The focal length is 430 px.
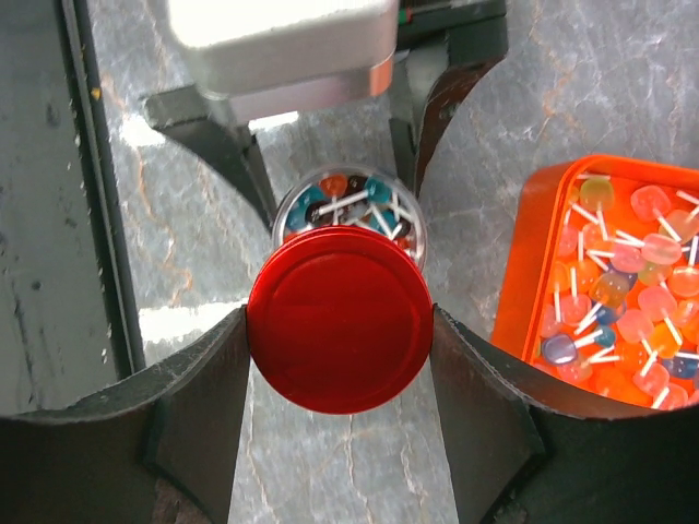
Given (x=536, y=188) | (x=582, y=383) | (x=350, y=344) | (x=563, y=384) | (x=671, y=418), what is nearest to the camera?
(x=671, y=418)

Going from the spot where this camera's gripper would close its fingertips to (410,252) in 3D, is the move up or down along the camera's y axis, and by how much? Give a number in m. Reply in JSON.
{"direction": "up", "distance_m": 0.026}

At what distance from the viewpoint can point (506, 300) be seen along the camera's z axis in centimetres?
28.6

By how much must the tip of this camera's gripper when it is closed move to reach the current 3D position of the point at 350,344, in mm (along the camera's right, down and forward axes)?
(3, 6, -9)

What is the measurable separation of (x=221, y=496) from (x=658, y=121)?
1.104 feet

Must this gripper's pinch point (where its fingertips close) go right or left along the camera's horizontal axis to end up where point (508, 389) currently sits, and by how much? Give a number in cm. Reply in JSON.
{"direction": "right", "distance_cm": 3.3}

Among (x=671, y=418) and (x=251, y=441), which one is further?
(x=251, y=441)

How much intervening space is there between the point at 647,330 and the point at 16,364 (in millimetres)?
441

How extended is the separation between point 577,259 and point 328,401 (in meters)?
0.221

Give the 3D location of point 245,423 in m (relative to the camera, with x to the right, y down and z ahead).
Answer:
(-0.074, 0.116, 0.307)

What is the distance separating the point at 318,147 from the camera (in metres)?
0.287

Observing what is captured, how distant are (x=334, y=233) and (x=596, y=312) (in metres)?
0.232

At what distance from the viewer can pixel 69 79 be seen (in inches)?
11.20

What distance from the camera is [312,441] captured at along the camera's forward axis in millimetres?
308

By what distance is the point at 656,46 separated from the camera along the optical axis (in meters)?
0.279

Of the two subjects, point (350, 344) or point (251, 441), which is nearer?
point (350, 344)

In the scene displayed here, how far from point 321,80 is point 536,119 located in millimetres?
246

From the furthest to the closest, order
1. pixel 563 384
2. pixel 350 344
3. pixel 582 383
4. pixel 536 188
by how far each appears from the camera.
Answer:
pixel 582 383, pixel 536 188, pixel 350 344, pixel 563 384

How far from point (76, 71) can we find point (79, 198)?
0.085 metres

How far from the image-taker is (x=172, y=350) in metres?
0.302

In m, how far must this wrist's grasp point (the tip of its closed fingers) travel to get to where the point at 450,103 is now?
0.097

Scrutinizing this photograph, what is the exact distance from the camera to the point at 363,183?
0.215 metres

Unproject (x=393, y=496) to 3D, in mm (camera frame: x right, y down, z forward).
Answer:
(34, 172, 313)

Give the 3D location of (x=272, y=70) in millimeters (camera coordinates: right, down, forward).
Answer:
(-14, -37, 81)

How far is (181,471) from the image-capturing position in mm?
84

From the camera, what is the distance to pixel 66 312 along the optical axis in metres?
0.299
